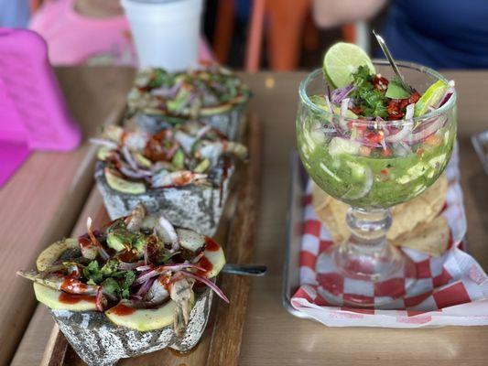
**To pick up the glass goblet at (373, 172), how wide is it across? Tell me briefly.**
The span of the glass goblet at (373, 172) from edge to edge is 3.7 in.

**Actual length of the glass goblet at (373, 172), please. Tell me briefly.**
The longest side of the glass goblet at (373, 172) is approximately 6.8 in.

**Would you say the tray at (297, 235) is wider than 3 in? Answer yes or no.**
Yes.

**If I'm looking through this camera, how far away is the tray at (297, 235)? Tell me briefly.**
Seen from the camera, the tray at (297, 235) lies at a depth of 27.3 in.

